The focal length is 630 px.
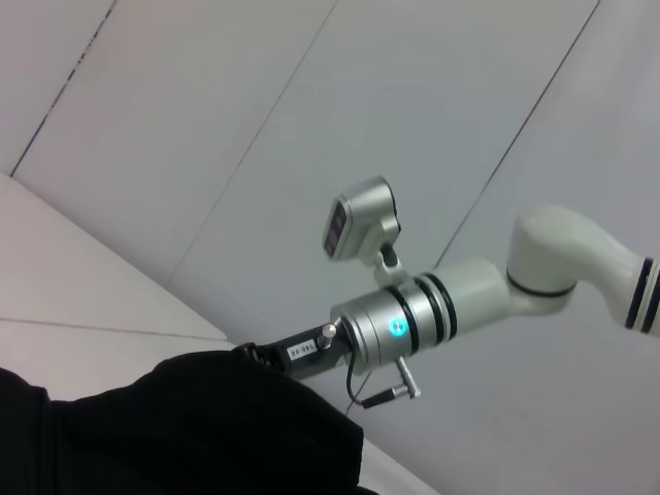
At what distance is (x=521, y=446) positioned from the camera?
2.930ft

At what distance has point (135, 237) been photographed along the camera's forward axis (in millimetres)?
1122

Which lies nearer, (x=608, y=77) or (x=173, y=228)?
(x=608, y=77)

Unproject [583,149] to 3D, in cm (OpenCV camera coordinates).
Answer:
(37.9, -15.0, 92.3)

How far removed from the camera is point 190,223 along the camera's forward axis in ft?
3.60

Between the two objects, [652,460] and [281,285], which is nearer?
[652,460]

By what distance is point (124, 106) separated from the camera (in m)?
1.15

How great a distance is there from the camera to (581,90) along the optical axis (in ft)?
3.06

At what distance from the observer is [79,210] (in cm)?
115.6

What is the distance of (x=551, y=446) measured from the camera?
883mm

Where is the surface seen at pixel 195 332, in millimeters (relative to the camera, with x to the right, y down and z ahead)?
(-184, 117, 911)

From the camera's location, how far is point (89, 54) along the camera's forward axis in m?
1.18

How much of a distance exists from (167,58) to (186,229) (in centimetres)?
31.4

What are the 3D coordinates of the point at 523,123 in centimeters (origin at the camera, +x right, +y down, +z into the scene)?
(30.1, -19.4, 95.0)

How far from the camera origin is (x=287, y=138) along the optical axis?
106.4cm

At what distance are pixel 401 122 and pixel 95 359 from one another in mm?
614

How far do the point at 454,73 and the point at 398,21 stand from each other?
13.0 centimetres

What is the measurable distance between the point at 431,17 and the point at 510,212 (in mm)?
340

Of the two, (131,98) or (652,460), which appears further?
(131,98)

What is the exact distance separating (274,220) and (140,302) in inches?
10.66

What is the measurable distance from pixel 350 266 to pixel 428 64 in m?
0.34
